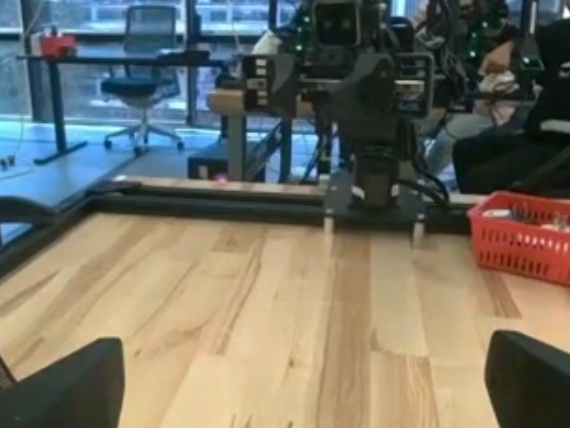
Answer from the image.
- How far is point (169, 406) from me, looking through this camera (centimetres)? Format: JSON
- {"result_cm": 39.5}
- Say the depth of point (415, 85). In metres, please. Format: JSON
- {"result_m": 0.551}
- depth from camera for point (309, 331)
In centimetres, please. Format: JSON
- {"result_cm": 49.8}
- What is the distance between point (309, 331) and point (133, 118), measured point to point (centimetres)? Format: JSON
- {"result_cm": 438.2}
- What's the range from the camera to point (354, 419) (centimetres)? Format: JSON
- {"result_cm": 38.8}
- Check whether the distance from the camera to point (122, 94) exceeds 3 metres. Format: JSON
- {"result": true}
